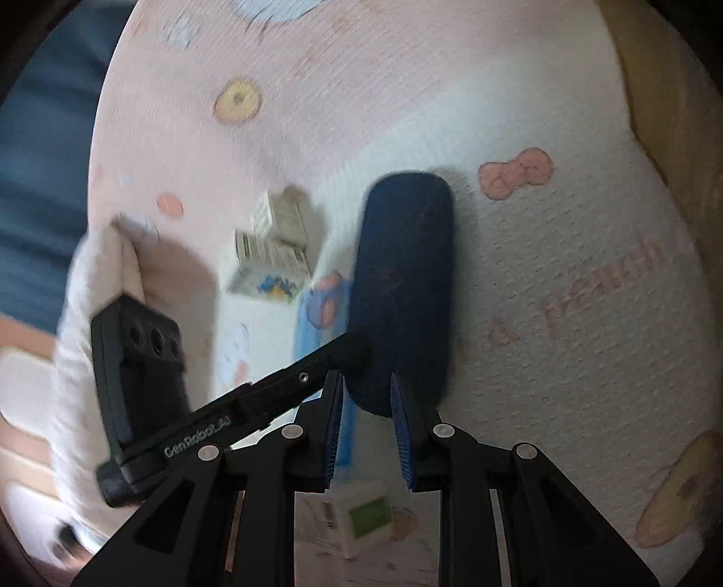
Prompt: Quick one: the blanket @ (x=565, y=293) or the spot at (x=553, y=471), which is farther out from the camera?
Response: the blanket @ (x=565, y=293)

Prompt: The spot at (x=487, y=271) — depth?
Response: about 12.9cm

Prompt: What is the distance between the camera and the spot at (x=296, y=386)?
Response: about 12.7cm

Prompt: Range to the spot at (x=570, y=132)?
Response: about 10.1cm

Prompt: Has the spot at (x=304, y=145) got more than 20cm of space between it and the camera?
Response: yes

